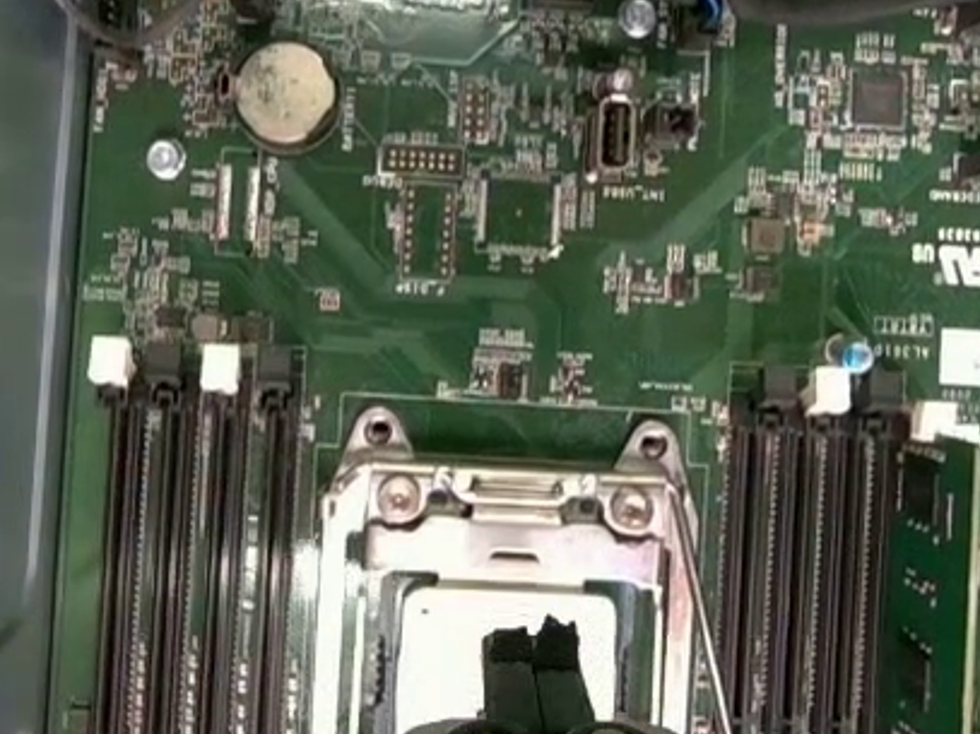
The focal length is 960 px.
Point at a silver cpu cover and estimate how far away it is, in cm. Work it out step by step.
Location: (497, 521)
Opposite edges: (316, 583), (699, 583)
Span in the image = 699 − 316 = 383 px
Real span ≈ 7.7 cm
Depth = focal length × real span ÷ span in the image = 960 × 7.7 ÷ 383 = 19.3 cm
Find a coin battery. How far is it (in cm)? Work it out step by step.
Location: (285, 95)
Opposite edges: (261, 45), (312, 149)
Span in the image = √((312 − 261)² + (149 − 45)²) = 116 px
Real span ≈ 2.3 cm
Depth = focal length × real span ÷ span in the image = 960 × 2.3 ÷ 116 = 19.0 cm
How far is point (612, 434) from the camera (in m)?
0.195
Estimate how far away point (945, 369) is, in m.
0.198
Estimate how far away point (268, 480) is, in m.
0.189
